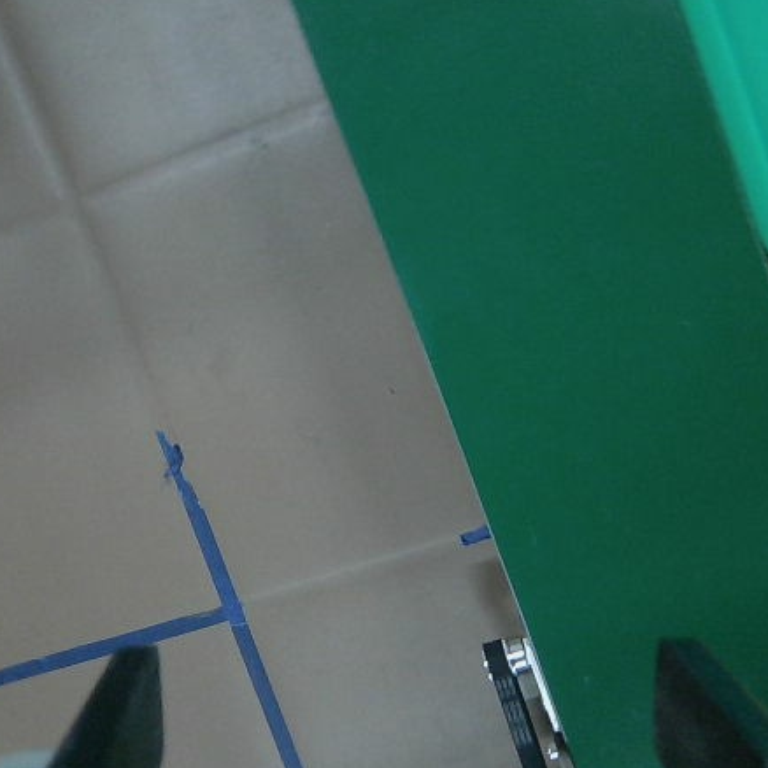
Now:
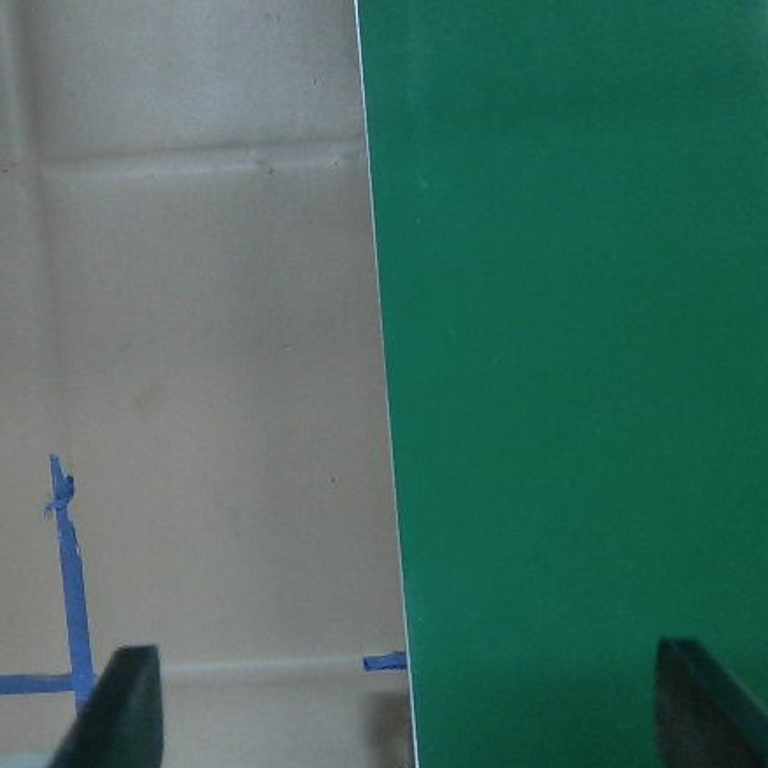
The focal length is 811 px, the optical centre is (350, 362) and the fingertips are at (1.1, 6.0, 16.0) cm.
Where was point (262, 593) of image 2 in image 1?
[358, 502]
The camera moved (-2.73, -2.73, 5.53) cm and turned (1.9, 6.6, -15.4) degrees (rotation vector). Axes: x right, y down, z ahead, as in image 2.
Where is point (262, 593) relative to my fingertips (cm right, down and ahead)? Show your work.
In image 1: (358, 502)
Lens distortion: small
With the camera's turn undone = (358, 502) rotated by (-1.9, -6.6, 15.4) degrees = (223, 515)
Parallax in y = 515 - 593 = -78 px
Pixels from centre = 515 - 362 = 153 px
Depth = (focal length * move down - pixels from centre * move ahead) / parallax = (811 * (-2.73) - 153 * 5.53) / (-78) = (-2214.03 - 846.09) / (-78) = -3060.12 / (-78) = 39.2 cm
Right of the camera = (x - centre x) * depth / focal length = (262 - 350) * 39.2 / 811 = -4.3 cm
Down from the camera = (y - centre y) * depth / focal length = (593 - 362) * 39.2 / 811 = 11.2 cm
From the fingertips = (right, down, depth) - fingertips = (-4.3, 11.2, 39.2) - (1.1, 6.0, 16.0) = (-5.4, 5.2, 23.2) cm
Between the fingers? no
